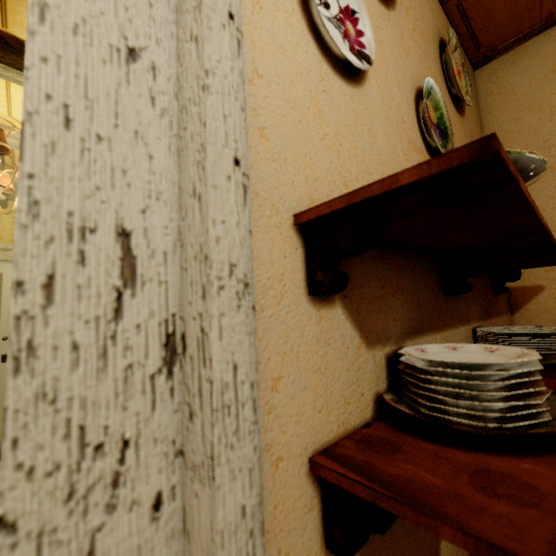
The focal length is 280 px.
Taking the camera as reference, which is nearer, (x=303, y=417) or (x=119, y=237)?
(x=119, y=237)

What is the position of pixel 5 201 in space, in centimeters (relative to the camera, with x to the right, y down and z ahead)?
(-313, -88, 320)

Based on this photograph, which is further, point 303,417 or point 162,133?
point 303,417

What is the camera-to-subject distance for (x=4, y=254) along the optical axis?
3324 millimetres

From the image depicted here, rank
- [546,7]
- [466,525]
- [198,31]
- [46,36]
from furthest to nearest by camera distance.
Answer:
[546,7], [198,31], [466,525], [46,36]

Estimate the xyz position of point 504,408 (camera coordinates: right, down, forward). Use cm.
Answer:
(42, 24, 51)

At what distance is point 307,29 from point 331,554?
3.19ft

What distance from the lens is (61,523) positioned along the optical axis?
230mm

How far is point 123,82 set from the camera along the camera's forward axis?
0.31m

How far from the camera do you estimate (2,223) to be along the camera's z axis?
334cm

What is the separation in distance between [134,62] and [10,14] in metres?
1.92

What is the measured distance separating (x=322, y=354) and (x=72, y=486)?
36cm

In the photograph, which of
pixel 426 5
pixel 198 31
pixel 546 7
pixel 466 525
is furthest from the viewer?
pixel 546 7

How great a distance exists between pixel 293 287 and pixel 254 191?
0.16 meters

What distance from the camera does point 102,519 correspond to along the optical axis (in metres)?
0.25

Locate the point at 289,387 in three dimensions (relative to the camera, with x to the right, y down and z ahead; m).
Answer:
(0.02, 0.17, 0.43)

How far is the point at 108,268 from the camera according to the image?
0.28 metres

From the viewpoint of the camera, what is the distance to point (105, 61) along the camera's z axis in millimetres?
298

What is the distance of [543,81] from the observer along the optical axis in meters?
1.62

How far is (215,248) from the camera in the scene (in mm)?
301

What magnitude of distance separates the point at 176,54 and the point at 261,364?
1.40ft

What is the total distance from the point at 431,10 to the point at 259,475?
193 centimetres
